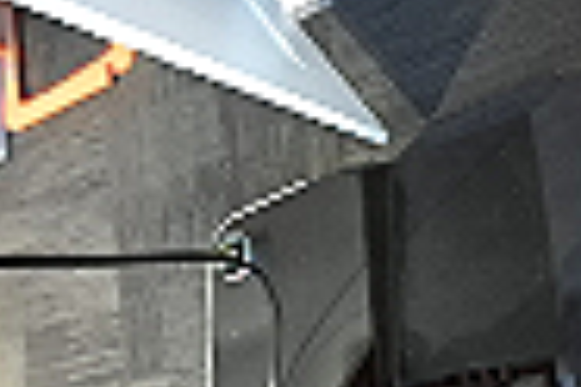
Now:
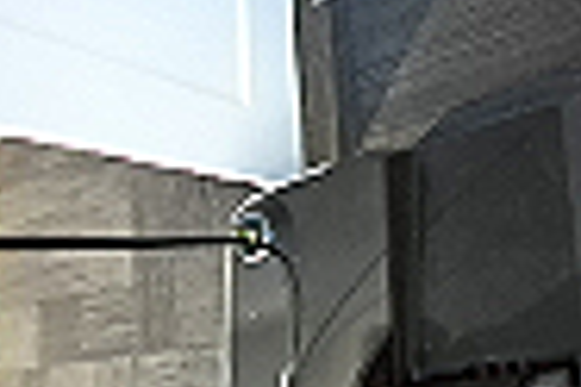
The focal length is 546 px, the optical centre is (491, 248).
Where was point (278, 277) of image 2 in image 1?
[258, 296]
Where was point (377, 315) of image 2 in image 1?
[359, 328]
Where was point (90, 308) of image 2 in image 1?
[75, 338]
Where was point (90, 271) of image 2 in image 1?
[75, 301]
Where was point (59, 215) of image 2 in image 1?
[40, 246]
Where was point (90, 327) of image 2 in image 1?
[77, 356]
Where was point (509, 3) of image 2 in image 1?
[479, 19]
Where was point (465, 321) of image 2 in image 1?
[446, 330]
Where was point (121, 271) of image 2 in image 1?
[108, 299]
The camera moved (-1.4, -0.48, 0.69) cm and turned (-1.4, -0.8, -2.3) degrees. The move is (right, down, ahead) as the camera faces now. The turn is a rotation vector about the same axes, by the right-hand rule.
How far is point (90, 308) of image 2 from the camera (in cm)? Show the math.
In image 1: (75, 338)
Lens distortion: small
Corrected for the turn = (75, 338) rotated by (1.4, 0.8, 2.3) degrees = (85, 307)
Parallax in x = 85 - 90 = -5 px, too small to triangulate
Depth ≈ 119.6 cm
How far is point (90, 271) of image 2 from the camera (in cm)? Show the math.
In image 1: (75, 301)
Lens distortion: small
Corrected for the turn = (75, 301) rotated by (1.4, 0.8, 2.3) degrees = (86, 271)
Parallax in x = 86 - 90 = -4 px, too small to triangulate
Depth ≈ 120.2 cm
